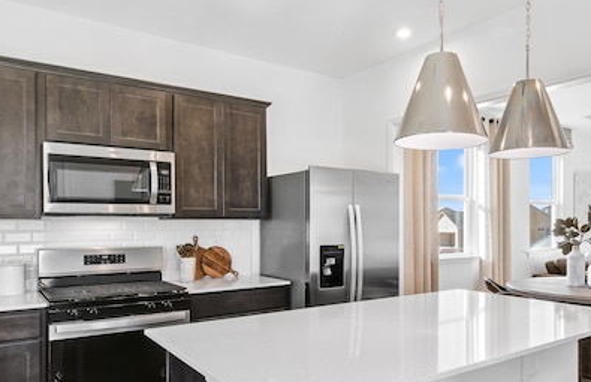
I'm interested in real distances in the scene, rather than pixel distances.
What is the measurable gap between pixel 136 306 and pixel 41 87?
1.42 meters

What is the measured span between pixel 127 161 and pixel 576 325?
2799mm

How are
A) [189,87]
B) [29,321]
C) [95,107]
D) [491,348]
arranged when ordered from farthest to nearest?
[189,87] → [95,107] → [29,321] → [491,348]

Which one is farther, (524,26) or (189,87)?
(189,87)

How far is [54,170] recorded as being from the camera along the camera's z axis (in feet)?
10.4

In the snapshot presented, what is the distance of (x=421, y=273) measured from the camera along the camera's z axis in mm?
4445

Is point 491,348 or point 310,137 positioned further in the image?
point 310,137

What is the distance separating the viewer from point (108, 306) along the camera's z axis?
117 inches

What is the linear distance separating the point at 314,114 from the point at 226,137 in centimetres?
117

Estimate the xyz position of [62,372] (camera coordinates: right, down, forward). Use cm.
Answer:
(-126, 99, 282)

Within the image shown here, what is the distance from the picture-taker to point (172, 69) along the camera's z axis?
4019 mm

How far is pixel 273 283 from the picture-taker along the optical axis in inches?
144

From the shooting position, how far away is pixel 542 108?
7.08 feet

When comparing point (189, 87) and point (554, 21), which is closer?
point (554, 21)

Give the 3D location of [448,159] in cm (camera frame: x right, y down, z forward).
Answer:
(170, -35, 542)

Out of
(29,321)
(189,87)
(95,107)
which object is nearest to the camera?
(29,321)

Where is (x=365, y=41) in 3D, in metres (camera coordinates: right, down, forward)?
(0.55, -1.15, 3.88)

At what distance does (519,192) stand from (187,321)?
452cm

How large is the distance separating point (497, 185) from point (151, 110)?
151 inches

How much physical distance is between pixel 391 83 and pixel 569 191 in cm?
396

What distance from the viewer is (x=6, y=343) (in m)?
2.77

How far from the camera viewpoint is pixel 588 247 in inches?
270

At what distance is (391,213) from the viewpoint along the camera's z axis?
4.03 metres
